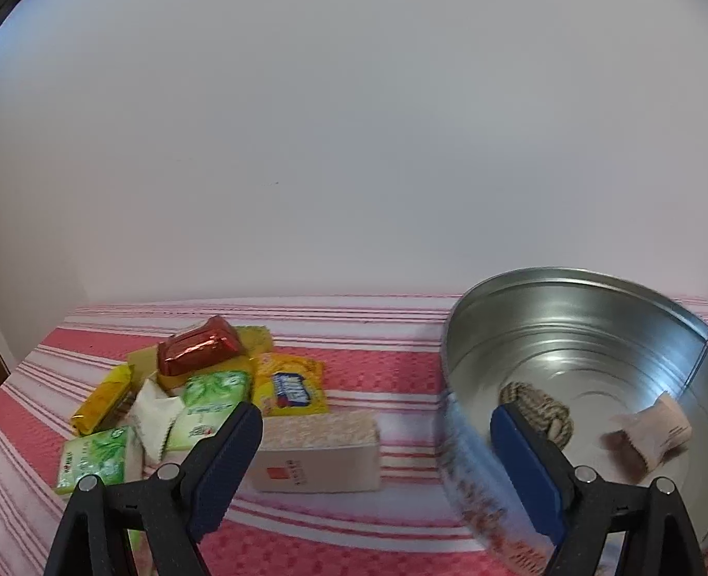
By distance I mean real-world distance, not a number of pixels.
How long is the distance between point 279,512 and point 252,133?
0.34 m

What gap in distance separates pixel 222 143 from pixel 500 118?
29.8 centimetres

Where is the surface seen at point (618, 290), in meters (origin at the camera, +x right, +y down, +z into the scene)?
(0.235, -0.002, 0.214)

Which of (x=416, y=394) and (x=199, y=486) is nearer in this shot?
(x=199, y=486)

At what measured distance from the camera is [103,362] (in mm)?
298

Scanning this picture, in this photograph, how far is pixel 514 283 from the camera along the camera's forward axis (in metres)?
0.24

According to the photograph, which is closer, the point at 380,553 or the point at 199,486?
the point at 199,486

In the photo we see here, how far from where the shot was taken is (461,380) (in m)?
0.21

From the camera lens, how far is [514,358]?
0.23 meters

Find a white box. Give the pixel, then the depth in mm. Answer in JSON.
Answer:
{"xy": [320, 454], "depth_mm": 142}

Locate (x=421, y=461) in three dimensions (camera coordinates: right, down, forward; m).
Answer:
(0.041, 0.108, 0.176)

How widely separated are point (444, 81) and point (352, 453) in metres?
0.32

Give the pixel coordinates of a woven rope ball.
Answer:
(543, 408)

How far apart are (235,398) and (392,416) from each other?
4.33 inches

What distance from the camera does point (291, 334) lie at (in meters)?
0.32

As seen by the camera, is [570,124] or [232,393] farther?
[570,124]

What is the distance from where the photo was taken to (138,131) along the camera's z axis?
31.2 cm

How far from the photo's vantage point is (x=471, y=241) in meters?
0.33

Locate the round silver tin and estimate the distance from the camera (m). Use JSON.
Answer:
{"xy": [569, 293], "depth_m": 0.234}

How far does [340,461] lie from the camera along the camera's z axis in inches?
5.66
